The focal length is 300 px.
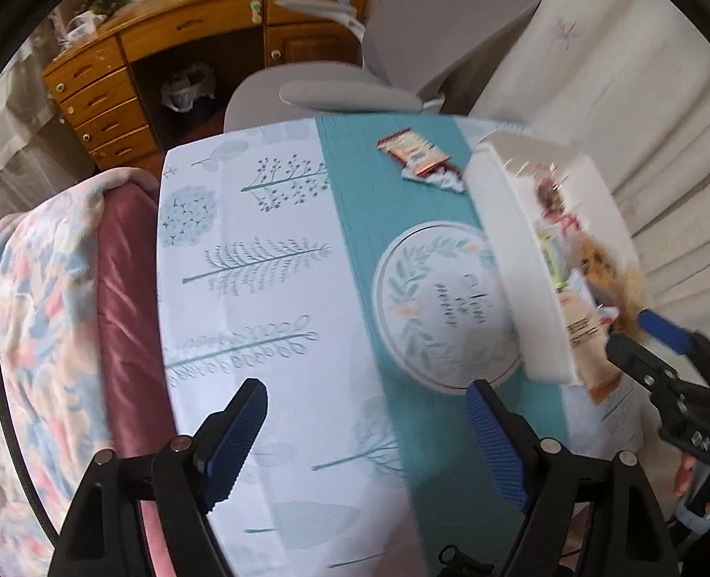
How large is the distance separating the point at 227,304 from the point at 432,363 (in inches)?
8.90

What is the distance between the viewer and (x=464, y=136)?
43.8 centimetres

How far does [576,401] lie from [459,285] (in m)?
0.25

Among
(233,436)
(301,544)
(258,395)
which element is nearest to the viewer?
(233,436)

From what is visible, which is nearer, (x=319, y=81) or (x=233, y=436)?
(x=233, y=436)

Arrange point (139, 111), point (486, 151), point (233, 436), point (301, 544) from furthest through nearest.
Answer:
1. point (139, 111)
2. point (486, 151)
3. point (301, 544)
4. point (233, 436)

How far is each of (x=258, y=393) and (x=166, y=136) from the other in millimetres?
1499

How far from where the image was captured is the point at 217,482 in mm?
64

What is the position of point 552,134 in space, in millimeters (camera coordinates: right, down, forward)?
(400, -324, 460)

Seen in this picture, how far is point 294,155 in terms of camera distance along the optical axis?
37.0cm

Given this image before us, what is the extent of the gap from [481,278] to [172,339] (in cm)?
36.6

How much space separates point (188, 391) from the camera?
0.856 feet

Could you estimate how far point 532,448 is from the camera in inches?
2.59

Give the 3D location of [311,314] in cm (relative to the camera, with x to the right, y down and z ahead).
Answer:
(-4.5, 2.7, 30.6)

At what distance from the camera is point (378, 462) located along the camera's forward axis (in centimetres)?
26.6

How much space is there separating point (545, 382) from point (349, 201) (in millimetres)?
323

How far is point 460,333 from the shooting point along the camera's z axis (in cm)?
32.3

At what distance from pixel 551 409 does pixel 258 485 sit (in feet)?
1.20

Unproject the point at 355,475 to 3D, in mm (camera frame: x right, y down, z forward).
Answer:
(0, 186, 258)

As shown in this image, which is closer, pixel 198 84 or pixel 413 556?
pixel 413 556

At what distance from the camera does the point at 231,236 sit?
0.32 m

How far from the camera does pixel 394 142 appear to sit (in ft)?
1.26

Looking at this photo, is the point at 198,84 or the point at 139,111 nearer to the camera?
the point at 139,111
